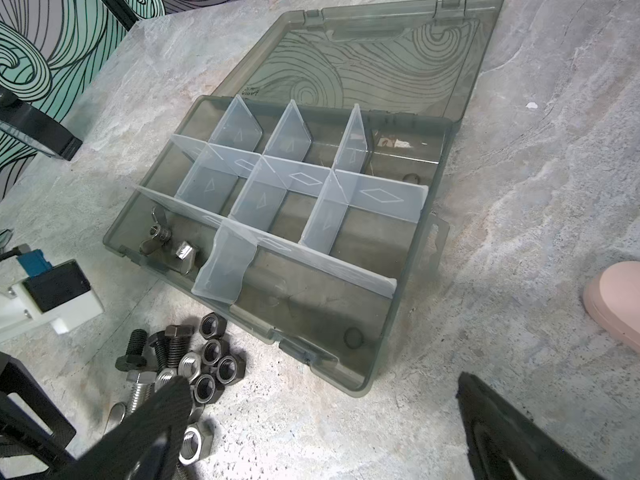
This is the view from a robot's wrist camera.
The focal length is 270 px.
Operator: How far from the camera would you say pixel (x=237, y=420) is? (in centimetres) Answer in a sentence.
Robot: Seen from the camera, pixel (x=237, y=420) lies at a depth of 22.1 cm.
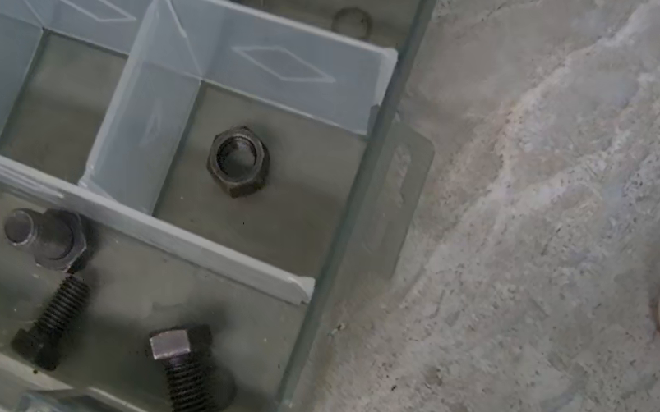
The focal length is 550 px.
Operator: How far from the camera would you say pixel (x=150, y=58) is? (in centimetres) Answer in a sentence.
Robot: Seen from the camera, pixel (x=150, y=58) lies at a depth of 17.2 cm.
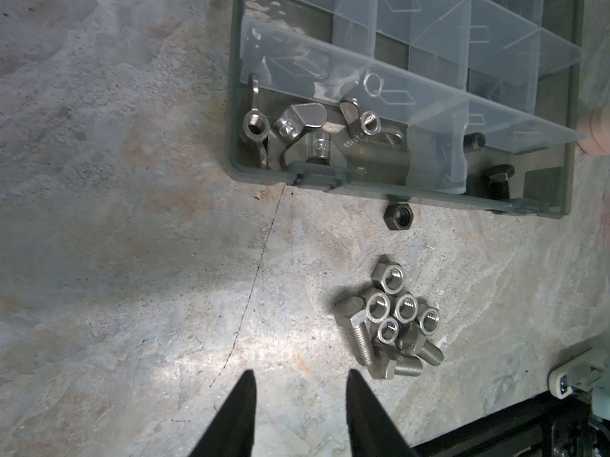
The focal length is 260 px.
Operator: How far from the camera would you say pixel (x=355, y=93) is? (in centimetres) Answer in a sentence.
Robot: Seen from the camera, pixel (x=355, y=93) lies at a depth of 17.7 cm.
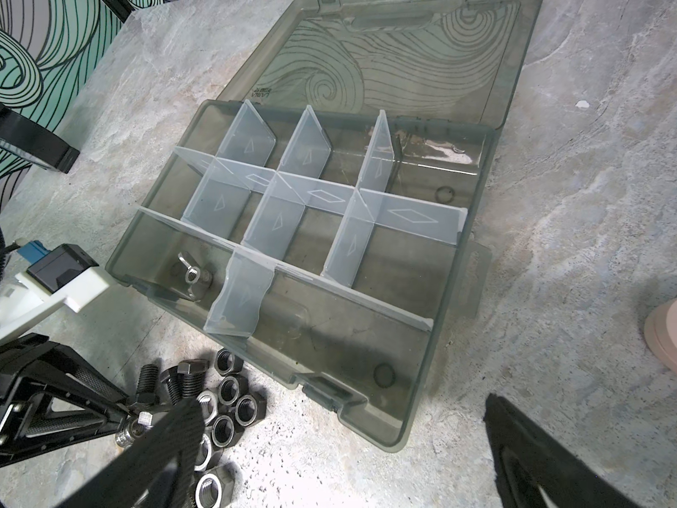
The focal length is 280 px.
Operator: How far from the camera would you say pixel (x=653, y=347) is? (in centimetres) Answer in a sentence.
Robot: Seen from the camera, pixel (x=653, y=347) lies at a depth of 15.9 cm.
